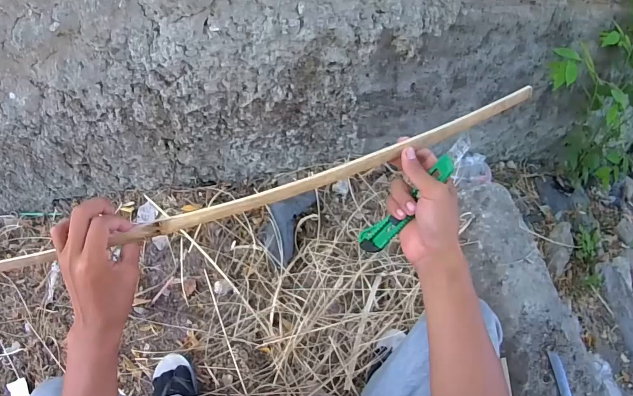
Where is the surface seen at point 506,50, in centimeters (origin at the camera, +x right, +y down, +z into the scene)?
(52.4, -35.7, 90.4)

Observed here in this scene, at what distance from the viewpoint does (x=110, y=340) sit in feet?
1.071

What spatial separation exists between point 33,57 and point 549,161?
1.758m

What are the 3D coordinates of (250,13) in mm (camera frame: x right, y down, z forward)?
(-110, -330, 642)

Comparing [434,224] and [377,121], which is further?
[377,121]

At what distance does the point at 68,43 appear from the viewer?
22.69 inches

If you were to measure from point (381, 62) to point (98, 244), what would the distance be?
69.9 centimetres

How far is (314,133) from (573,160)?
3.592 feet

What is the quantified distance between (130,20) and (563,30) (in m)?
1.131

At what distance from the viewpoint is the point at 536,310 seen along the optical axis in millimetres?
786

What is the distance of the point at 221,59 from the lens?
2.274ft

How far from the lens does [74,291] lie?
311 millimetres

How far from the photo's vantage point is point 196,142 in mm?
849

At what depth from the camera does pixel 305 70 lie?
2.551ft

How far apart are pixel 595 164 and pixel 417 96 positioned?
95.7 cm

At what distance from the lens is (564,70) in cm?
91.5

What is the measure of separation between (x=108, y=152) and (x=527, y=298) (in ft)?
3.414

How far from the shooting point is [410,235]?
42.4 cm

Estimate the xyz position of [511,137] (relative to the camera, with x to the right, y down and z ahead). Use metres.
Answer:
(0.679, -0.177, 1.219)
